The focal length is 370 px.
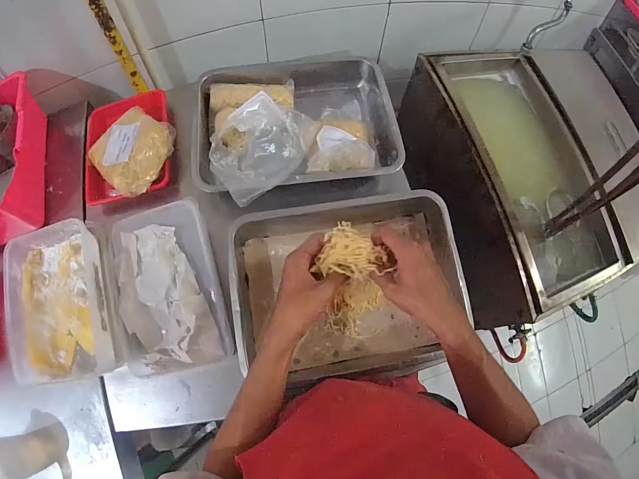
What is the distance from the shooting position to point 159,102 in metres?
0.642

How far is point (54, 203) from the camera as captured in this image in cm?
60.6

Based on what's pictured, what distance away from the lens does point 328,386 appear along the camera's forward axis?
1.367 feet

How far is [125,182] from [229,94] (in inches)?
9.79

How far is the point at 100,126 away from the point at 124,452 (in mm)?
629

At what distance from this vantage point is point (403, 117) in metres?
0.956

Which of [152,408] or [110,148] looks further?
[110,148]

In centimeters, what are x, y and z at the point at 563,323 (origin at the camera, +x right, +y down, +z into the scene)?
(107.6, 36.3, 134.3)

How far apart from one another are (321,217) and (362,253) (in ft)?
0.596

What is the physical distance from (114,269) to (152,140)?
22.8 centimetres

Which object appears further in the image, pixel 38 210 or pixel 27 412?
pixel 38 210

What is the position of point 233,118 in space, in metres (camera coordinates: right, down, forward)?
(-0.147, -0.209, 0.608)

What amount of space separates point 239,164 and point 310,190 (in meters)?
0.129

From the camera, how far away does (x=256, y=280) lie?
0.574 metres

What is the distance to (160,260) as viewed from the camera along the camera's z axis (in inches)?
19.20

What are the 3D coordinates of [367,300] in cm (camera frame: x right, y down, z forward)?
(7.6, 9.5, 58.1)

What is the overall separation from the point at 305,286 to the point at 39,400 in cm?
54.7

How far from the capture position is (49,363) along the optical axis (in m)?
0.445

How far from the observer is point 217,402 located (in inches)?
20.74

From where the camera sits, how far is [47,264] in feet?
1.610
